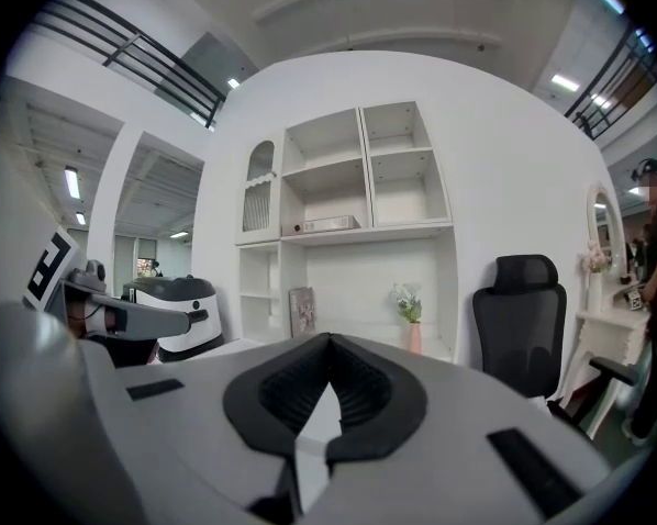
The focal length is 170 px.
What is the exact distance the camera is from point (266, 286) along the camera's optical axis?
3.415 feet

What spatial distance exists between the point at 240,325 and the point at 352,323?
608 mm

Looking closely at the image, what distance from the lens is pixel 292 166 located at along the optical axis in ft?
2.802

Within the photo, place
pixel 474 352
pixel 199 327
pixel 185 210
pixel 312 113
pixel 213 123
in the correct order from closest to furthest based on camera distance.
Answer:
1. pixel 474 352
2. pixel 199 327
3. pixel 312 113
4. pixel 213 123
5. pixel 185 210

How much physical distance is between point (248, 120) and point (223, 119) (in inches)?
28.31

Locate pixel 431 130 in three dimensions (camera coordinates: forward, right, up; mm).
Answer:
(721, 607, 783)

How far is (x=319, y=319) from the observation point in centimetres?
94.1

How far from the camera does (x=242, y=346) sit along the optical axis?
0.741 meters

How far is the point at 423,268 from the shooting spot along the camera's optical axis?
760 millimetres

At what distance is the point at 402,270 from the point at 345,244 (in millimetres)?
332

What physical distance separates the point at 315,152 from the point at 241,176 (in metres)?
0.505

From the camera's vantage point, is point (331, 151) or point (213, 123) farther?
point (213, 123)

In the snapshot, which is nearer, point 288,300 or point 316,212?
point 288,300

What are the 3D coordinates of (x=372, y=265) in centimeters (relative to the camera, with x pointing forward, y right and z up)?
(84.9, 23.1, -1.5)

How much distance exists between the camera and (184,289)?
835mm

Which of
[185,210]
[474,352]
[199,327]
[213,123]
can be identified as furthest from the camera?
[185,210]

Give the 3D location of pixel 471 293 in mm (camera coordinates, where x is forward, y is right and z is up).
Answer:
(651, 694, -161)

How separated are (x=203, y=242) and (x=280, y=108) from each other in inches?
57.52

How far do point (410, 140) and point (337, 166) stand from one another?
0.535 m

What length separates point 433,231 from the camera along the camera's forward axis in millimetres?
600

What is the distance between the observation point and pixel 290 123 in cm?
108.9

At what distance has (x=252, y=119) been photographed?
1.294 m

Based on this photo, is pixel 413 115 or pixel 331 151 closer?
pixel 413 115
